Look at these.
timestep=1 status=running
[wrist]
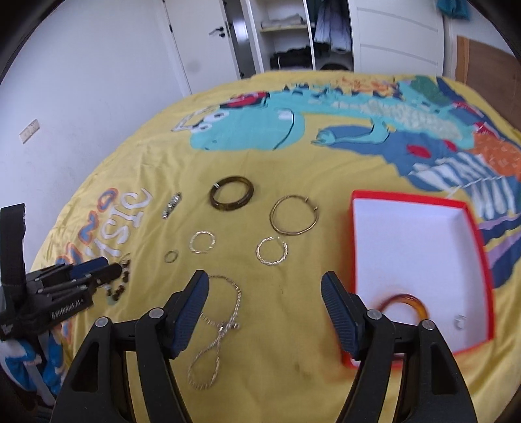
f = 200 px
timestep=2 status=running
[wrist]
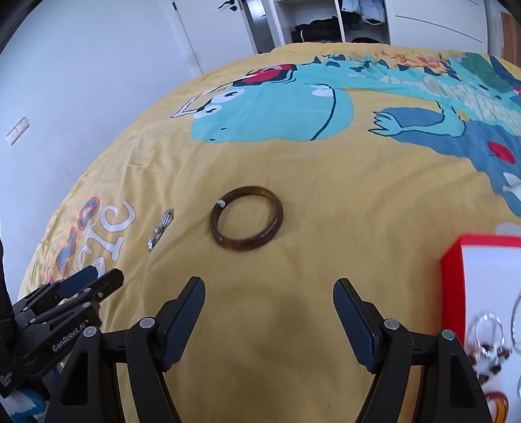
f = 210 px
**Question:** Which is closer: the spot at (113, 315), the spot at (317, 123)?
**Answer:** The spot at (113, 315)

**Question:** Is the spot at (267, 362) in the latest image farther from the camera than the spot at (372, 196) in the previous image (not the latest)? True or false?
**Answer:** False

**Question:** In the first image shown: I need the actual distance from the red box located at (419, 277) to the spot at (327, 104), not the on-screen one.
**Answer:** 21 inches

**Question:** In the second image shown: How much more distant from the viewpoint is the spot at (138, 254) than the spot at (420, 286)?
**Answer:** 4 inches

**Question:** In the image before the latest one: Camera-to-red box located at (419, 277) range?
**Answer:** 7 inches

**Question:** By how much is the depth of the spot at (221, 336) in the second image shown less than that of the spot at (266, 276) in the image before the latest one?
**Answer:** 3 inches

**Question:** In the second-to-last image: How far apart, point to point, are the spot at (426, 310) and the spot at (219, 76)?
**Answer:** 83 inches

